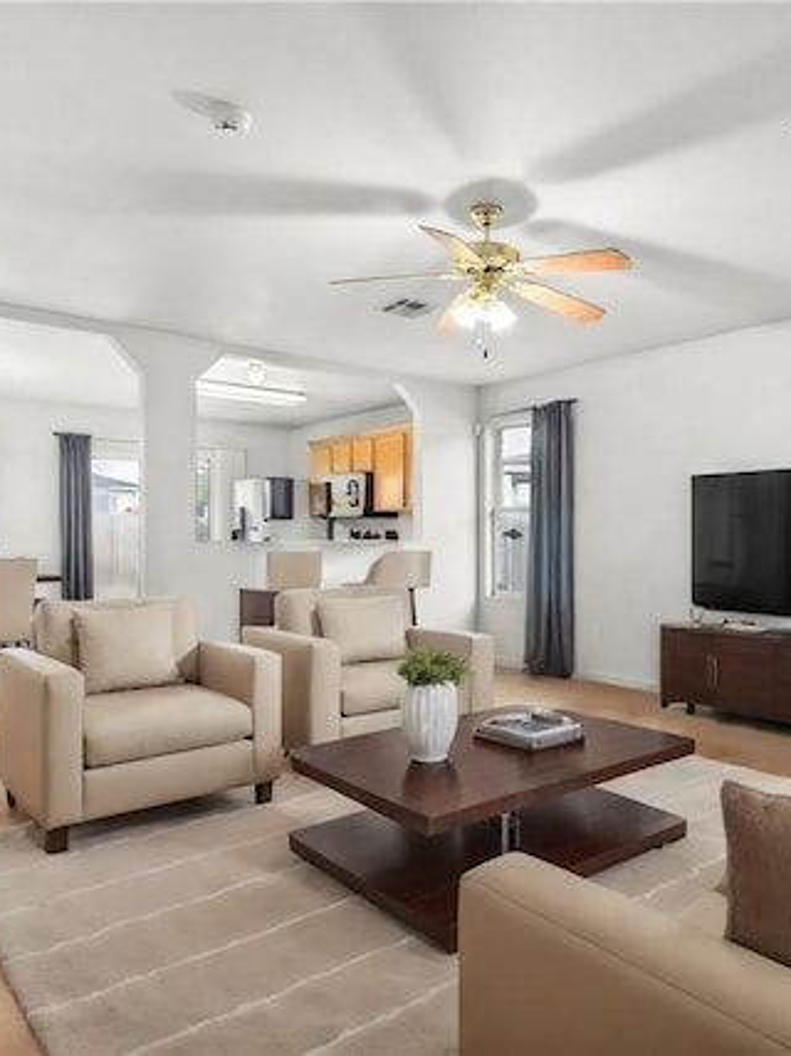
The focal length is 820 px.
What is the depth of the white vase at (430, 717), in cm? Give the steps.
Opposite edges: (430, 684), (430, 763)
Real size ≈ 26.7 cm
Size in the image = 763 − 684 = 79 px
Distance = focal length × real size ÷ size in the image = 820 × 26.7 ÷ 79 = 277.1 cm
